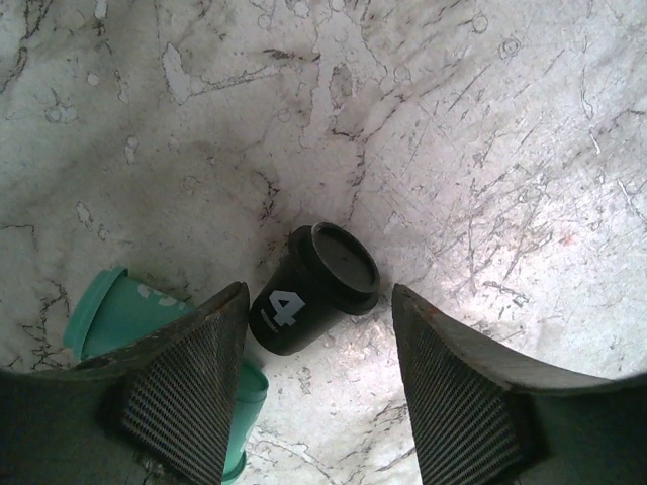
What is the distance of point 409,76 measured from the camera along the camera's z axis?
0.133 meters

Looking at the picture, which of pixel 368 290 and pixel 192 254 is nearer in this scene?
pixel 368 290

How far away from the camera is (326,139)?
0.141 metres

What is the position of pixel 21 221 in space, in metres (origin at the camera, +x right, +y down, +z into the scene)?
(-0.122, -0.009, 0.158)

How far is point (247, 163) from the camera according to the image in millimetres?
145

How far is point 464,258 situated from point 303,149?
0.238 feet

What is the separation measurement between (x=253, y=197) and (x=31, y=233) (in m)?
0.094

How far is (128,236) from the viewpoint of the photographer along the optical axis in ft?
0.515

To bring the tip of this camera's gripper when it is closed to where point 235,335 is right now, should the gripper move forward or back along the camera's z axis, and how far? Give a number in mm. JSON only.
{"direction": "back", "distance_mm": 23}

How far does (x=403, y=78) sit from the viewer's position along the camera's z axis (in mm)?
134

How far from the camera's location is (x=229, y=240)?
15.4 centimetres

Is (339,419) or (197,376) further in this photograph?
(339,419)

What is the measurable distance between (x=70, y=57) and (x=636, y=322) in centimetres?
23.3

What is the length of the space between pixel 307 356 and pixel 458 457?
0.098 m

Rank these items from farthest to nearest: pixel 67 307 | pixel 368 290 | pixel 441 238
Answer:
pixel 67 307 → pixel 441 238 → pixel 368 290

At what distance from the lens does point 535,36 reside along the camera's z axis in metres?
0.127

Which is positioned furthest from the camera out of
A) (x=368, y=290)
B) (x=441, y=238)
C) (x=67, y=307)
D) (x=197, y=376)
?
(x=67, y=307)

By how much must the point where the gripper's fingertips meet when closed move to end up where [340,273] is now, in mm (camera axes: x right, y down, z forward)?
(12, -9, -25)

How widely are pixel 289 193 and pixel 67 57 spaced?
0.304 feet

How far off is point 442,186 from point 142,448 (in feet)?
0.392

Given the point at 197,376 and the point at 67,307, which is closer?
the point at 197,376

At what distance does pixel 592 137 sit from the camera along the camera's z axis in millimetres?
134

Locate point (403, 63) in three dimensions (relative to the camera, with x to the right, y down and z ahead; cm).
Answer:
(2.7, -6.1, 13.2)

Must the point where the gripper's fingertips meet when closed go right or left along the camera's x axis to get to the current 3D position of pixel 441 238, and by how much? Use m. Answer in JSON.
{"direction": "right", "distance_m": 0.050}

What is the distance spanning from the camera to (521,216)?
0.144 meters

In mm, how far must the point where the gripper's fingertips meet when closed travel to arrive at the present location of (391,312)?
36

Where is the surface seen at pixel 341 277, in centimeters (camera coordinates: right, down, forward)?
(0.6, 1.0, 12.3)
